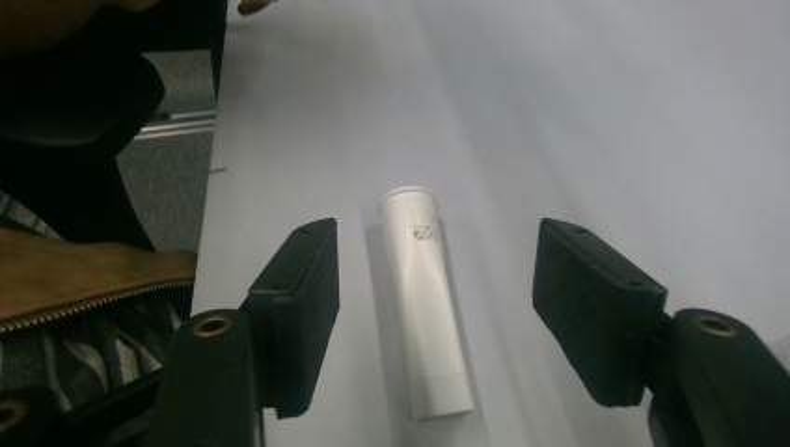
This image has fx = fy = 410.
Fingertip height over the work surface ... 6.5 centimeters
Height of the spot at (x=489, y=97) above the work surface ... 0.0 centimeters
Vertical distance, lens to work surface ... 16.3 centimeters
